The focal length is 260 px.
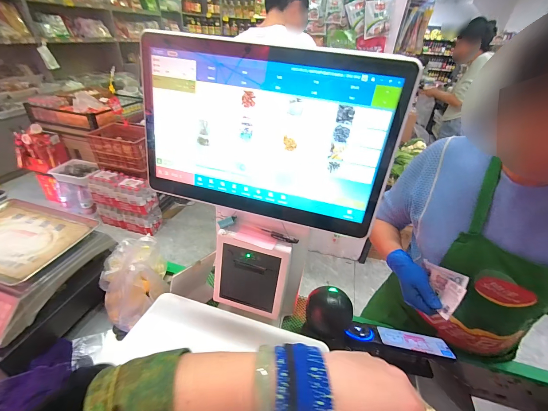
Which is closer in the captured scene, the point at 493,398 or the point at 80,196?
the point at 493,398

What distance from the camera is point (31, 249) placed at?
662 millimetres

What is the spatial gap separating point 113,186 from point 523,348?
311.2cm

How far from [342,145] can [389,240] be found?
43.8cm

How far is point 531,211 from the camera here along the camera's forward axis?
0.453 meters

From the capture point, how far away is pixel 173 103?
0.386m

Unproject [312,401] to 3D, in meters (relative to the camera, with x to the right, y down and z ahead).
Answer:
(0.030, 0.152, 0.201)

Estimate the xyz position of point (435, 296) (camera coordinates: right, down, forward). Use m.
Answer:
(0.305, 0.172, 0.490)

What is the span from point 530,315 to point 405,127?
2259 mm

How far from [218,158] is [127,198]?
212.1 cm

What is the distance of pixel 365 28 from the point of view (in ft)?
6.315

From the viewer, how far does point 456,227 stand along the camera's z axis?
547 mm

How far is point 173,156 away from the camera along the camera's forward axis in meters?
0.425

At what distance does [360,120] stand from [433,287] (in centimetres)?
38.2

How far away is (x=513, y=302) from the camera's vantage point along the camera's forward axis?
499 mm

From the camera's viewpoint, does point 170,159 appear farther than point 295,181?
Yes

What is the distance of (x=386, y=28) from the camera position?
6.281 ft

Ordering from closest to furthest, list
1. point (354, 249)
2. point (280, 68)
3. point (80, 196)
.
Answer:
1. point (280, 68)
2. point (354, 249)
3. point (80, 196)

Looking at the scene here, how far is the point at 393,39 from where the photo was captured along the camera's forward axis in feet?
6.571

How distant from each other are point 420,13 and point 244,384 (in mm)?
2538

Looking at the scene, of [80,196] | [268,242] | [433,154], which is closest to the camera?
[268,242]

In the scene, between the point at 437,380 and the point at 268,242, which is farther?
the point at 437,380

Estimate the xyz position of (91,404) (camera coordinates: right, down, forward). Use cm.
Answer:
(-13.7, 14.9, 19.4)
